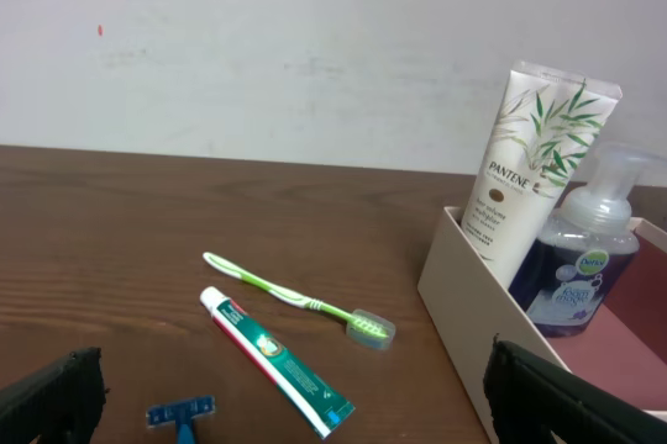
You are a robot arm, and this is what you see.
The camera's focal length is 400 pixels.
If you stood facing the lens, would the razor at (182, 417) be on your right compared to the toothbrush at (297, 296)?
yes
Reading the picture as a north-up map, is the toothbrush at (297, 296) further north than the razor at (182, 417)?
yes
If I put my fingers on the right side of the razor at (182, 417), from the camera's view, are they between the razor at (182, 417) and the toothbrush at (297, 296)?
yes
